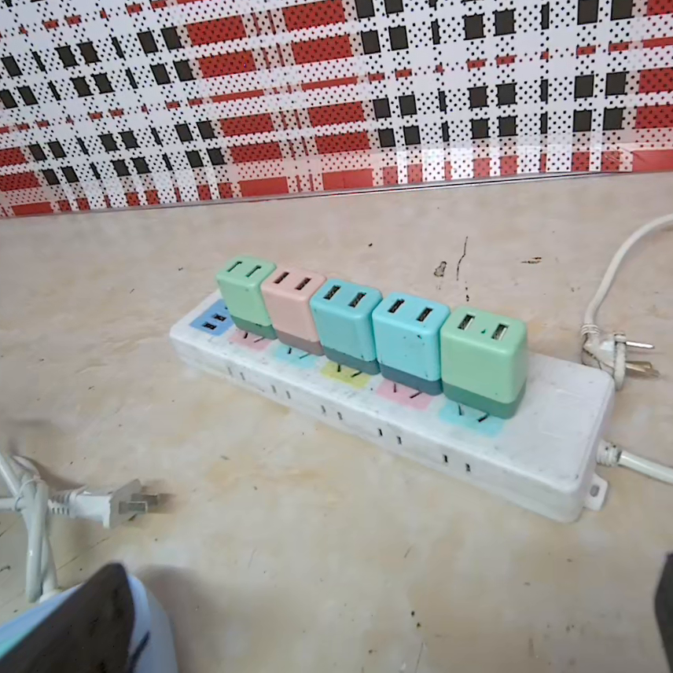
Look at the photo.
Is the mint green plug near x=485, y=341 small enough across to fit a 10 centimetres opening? Yes
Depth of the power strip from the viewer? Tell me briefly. Roughly 25.9 centimetres.
